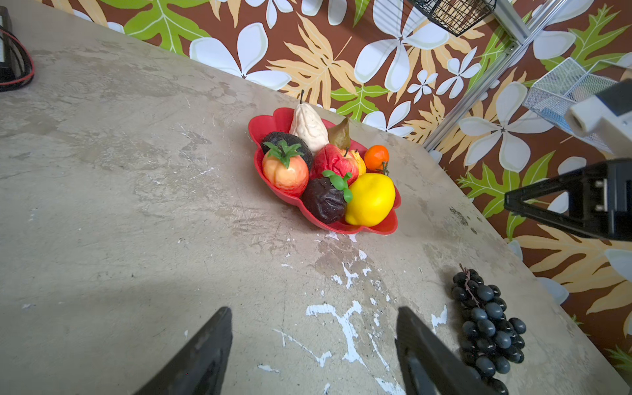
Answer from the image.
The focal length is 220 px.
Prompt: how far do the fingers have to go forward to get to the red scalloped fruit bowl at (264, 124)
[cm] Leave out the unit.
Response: 27.4

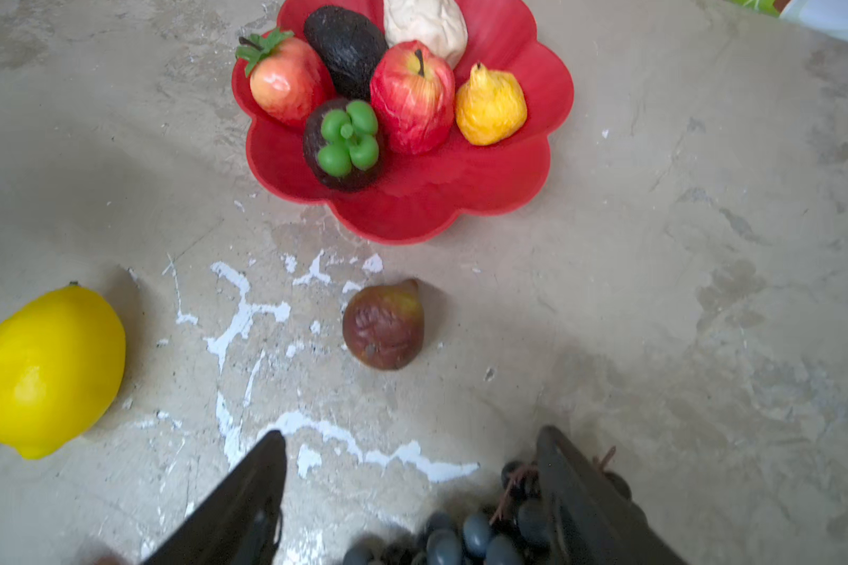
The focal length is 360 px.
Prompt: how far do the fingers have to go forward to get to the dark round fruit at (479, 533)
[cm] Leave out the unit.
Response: 3.8

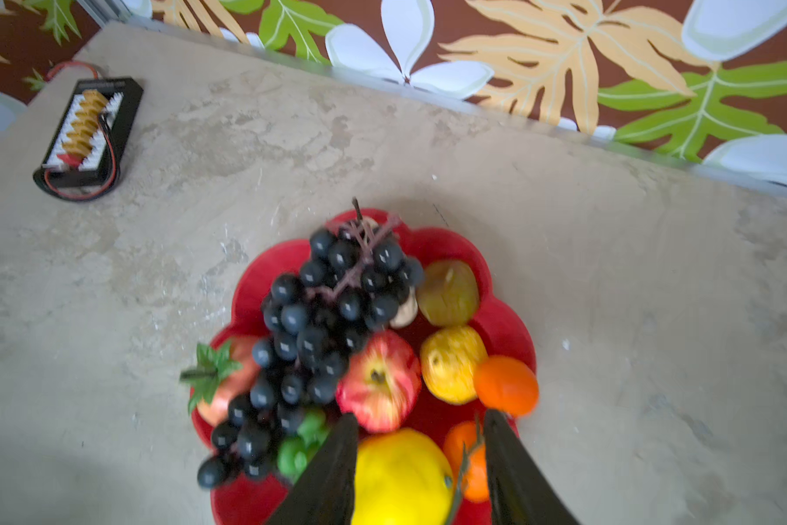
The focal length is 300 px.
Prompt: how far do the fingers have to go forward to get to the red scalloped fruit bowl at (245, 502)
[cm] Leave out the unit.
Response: 5.3

